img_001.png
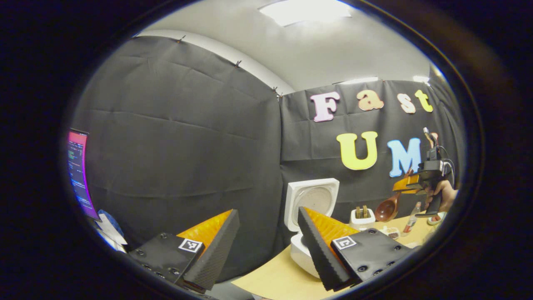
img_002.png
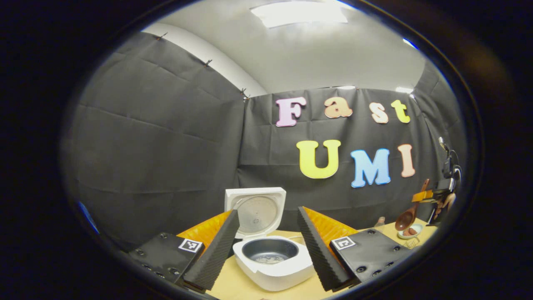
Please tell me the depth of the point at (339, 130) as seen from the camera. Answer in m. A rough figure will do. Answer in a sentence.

I'd say 0.95 m.

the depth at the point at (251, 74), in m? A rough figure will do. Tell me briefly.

2.48 m from the camera.

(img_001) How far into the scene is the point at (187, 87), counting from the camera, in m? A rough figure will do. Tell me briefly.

Maybe 0.56 m.

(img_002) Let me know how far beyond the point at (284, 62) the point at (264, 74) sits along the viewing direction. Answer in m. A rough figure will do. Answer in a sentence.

The point at (264, 74) is 0.49 m farther back.

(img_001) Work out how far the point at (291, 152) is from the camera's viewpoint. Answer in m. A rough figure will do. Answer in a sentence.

I'd say 1.18 m.

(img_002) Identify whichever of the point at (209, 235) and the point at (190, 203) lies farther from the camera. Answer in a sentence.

I'd go with the point at (190, 203).

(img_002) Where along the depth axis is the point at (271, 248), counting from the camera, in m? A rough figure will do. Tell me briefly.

Depth: 0.41 m.

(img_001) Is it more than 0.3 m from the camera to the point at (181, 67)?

yep

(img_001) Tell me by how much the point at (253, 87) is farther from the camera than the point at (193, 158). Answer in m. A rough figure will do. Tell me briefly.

Estimated 0.46 m.

